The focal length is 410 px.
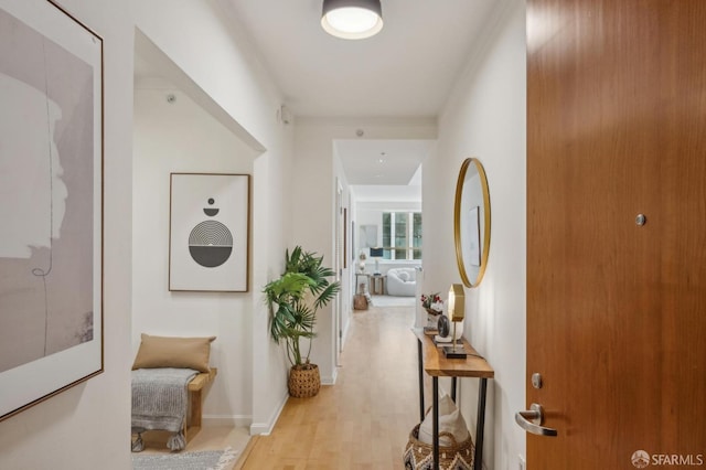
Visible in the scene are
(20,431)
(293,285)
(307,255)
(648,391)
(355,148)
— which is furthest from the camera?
(355,148)

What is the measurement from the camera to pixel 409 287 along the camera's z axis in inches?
426

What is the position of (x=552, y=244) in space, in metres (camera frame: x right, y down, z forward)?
(0.49, 0.02, 1.01)

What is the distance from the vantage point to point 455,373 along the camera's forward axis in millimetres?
2064

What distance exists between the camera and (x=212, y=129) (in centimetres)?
318

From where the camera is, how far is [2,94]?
777 millimetres

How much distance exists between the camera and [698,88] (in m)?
0.60

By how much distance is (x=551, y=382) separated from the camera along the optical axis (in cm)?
101

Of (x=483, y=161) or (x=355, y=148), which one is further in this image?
(x=355, y=148)

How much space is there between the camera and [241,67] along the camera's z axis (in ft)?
7.81

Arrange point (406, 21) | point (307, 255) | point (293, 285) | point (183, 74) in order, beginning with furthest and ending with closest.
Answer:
1. point (307, 255)
2. point (293, 285)
3. point (406, 21)
4. point (183, 74)

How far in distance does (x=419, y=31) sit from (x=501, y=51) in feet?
1.81

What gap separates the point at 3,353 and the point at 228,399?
2669 mm

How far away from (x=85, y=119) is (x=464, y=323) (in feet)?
8.45

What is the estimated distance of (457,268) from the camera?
313 centimetres

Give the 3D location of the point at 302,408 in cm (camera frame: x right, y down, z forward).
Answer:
(-43, 148, 352)

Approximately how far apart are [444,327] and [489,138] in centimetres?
113

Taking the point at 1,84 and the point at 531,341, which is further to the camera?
the point at 531,341

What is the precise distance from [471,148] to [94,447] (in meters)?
2.45

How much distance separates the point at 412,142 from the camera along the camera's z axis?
4.33 meters

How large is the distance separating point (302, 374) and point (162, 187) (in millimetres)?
2021

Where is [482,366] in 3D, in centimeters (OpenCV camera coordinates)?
(67, 69, 214)

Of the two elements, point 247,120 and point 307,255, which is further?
point 307,255
